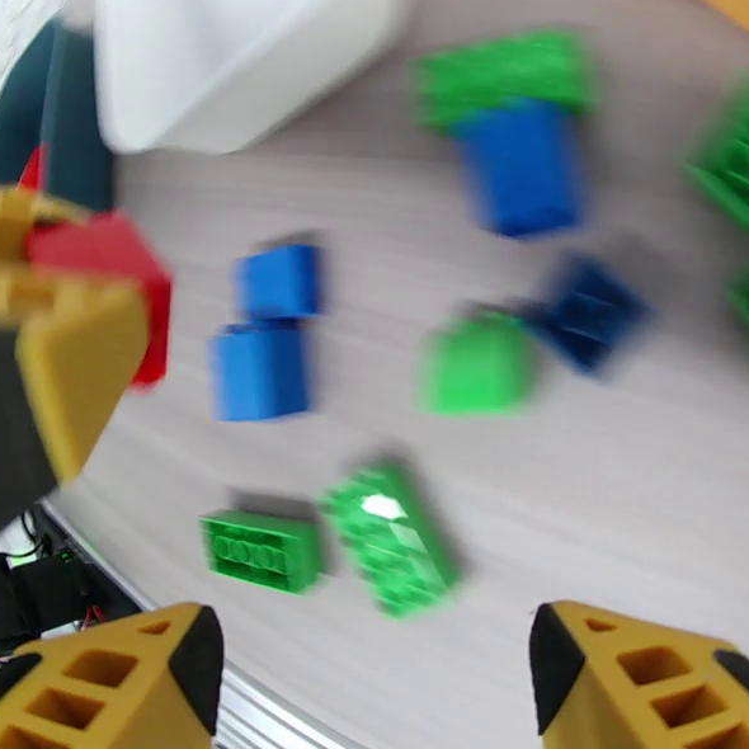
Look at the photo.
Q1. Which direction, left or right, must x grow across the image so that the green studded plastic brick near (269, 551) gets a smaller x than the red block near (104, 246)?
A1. Left.

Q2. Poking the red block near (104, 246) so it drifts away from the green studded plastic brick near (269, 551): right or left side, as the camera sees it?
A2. Right.

